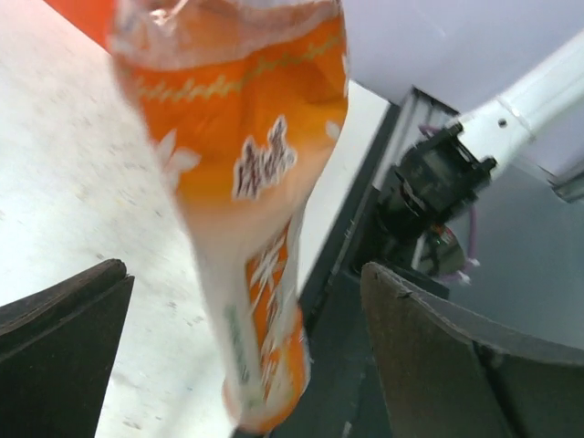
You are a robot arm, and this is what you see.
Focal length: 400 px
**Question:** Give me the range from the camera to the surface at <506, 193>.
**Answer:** I'd say 25.6 in.

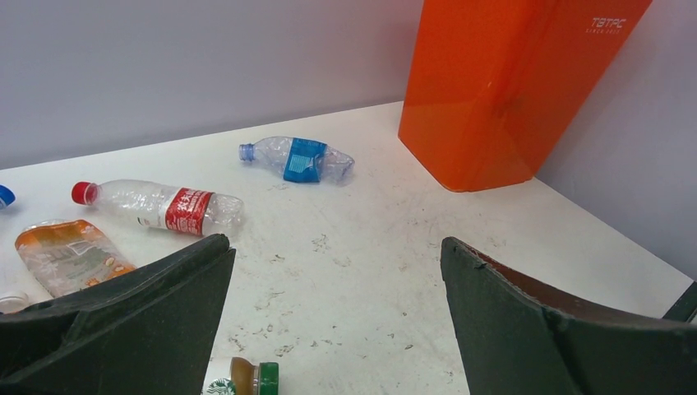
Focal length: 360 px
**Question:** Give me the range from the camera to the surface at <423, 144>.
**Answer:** I'd say 28.3 in.

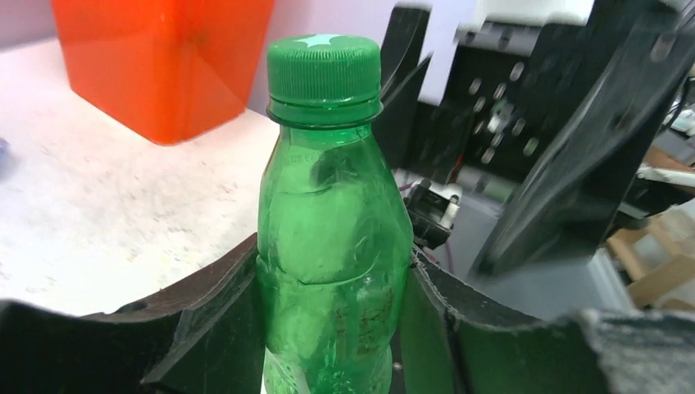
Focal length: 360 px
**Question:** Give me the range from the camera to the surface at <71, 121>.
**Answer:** I'd say 22.1 in.

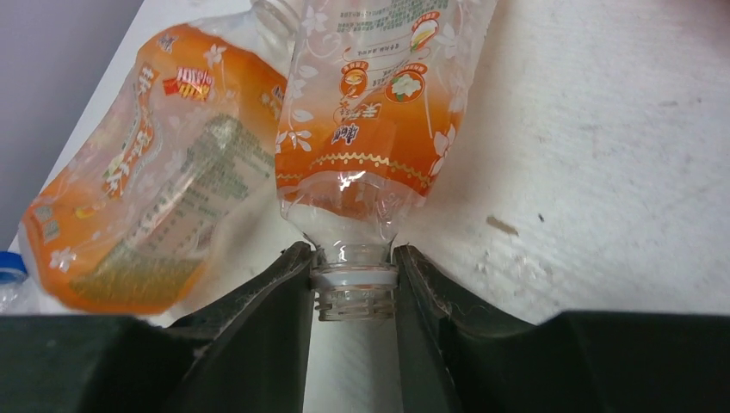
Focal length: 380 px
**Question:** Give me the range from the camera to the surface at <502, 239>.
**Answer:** I'd say 5.4 in.

